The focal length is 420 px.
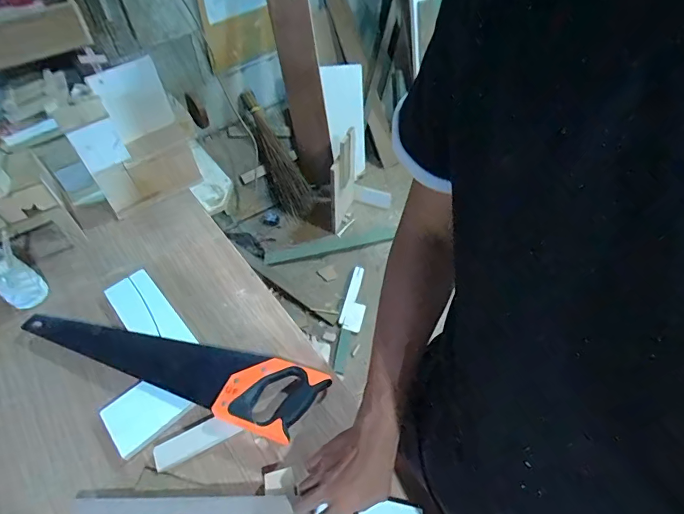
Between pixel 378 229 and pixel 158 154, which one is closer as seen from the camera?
pixel 158 154

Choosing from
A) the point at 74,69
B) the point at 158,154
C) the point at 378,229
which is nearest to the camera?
the point at 158,154

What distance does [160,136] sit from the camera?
0.866m

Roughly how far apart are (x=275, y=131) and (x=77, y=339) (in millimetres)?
1382

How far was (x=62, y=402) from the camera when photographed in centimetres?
64.9

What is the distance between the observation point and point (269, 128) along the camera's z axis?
185.5cm

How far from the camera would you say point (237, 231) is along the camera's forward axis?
68.92 inches

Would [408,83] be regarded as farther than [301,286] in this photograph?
Yes

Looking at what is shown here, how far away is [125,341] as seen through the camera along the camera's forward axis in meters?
0.689

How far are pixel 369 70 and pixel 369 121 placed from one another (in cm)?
22.4

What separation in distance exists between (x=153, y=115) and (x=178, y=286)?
14.75 inches

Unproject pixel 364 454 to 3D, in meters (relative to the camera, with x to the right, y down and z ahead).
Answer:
(0.026, 0.224, 0.477)

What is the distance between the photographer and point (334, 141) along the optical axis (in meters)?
1.821

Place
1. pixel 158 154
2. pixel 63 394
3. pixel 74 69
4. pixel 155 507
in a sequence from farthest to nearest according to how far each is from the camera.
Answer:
pixel 74 69 → pixel 158 154 → pixel 63 394 → pixel 155 507

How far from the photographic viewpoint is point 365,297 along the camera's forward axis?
1606 mm

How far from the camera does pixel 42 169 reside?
82.7 cm

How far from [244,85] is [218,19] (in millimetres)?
276

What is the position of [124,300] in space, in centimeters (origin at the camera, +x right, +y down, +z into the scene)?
(-37.7, 7.6, 73.2)

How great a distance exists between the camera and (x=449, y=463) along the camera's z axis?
416 mm

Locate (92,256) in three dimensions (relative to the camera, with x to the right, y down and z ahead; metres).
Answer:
(-0.484, -0.002, 0.818)

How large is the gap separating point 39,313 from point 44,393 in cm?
16.1

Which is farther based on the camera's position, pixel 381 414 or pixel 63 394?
pixel 63 394

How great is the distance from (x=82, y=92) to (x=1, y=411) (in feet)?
2.410
